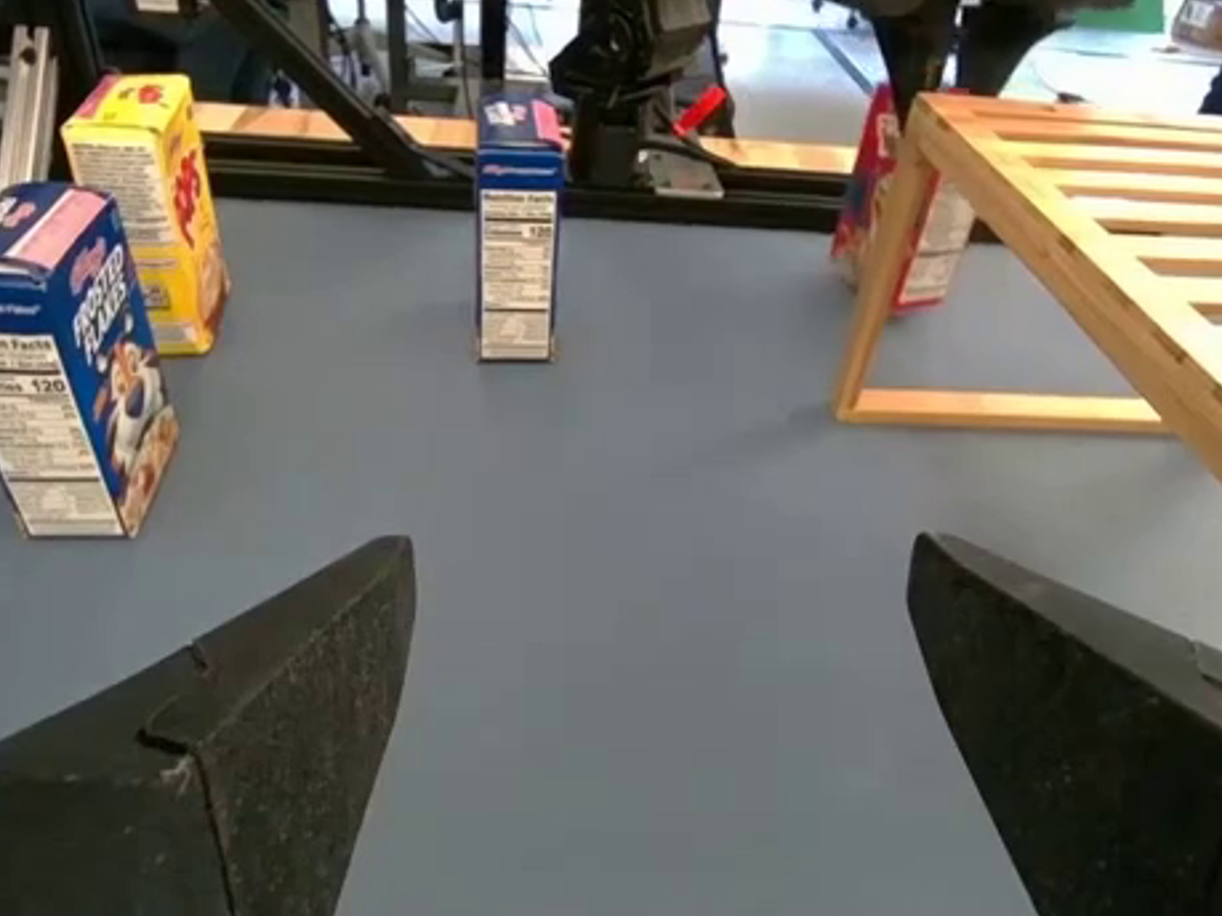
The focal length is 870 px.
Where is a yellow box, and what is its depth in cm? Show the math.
Location: (131, 131)
Edges: (119, 75), (177, 351)
Size in the image = √((177 - 119)² + (351 - 75)²) = 282 px
True size ≈ 13.3 cm
Depth = focal length × true size / size in the image = 870 × 13.3 / 282 = 41.0 cm
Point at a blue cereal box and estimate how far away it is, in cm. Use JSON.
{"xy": [30, 283], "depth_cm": 28.2}
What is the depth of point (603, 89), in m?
0.583
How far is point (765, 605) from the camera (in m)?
0.356
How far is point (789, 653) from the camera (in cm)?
33.9
